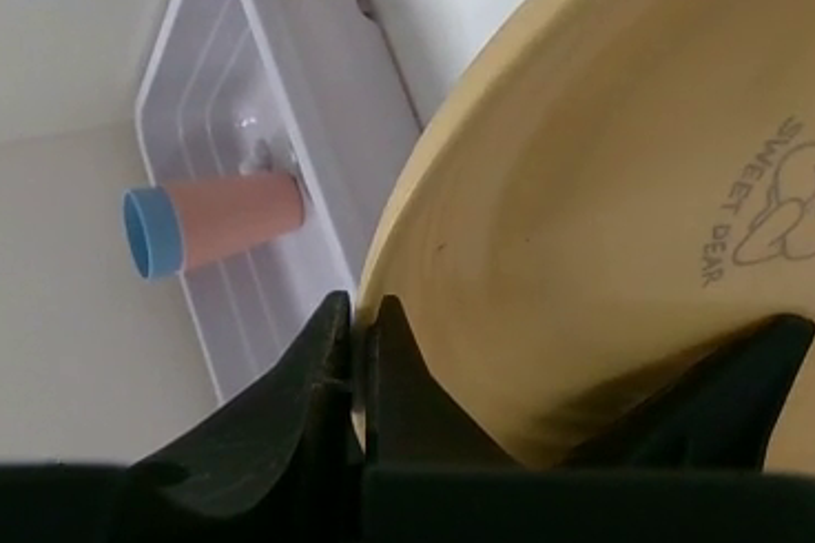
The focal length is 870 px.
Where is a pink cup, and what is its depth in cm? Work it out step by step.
Location: (184, 227)
Endpoints: (205, 180), (224, 255)
Apparent span = √((224 − 205)² + (255 − 180)²) = 77 px
Physical span ≈ 7.3 cm
Distance = focal length × physical span / apparent span = 870 × 7.3 / 77 = 82.5 cm
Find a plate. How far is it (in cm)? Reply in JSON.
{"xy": [793, 94], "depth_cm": 15.5}
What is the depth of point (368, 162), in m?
0.585
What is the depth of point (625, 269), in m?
0.177
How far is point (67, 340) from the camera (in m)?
0.884
